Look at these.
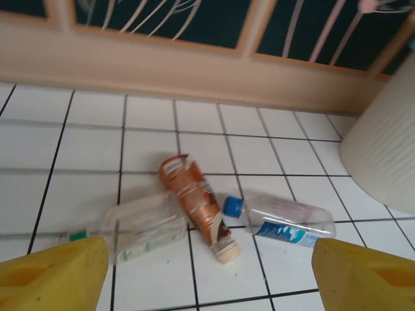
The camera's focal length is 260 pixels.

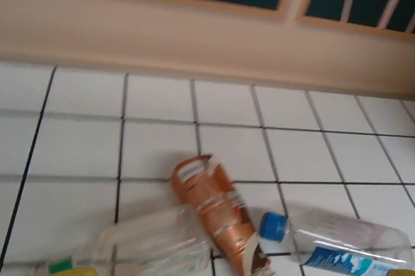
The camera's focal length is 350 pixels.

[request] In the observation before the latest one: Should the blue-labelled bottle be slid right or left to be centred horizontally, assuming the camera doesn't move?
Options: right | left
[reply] left
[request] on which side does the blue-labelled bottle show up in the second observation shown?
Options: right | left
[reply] right
